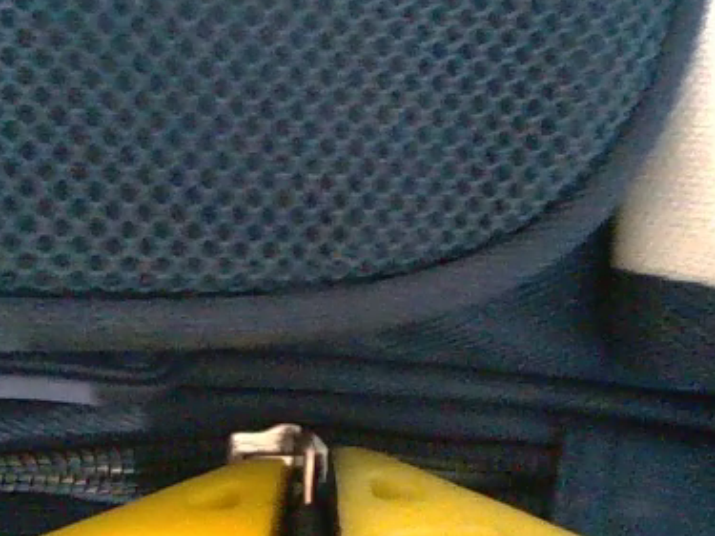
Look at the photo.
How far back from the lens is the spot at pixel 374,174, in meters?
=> 0.076 m.
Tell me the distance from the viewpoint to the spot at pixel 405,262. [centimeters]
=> 7.8 cm.
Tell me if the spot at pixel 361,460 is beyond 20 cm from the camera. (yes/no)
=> No.
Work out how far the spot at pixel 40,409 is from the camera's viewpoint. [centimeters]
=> 8.7 cm.
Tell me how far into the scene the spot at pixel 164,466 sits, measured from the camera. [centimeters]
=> 9.4 cm.
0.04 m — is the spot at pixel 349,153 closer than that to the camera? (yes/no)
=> No.
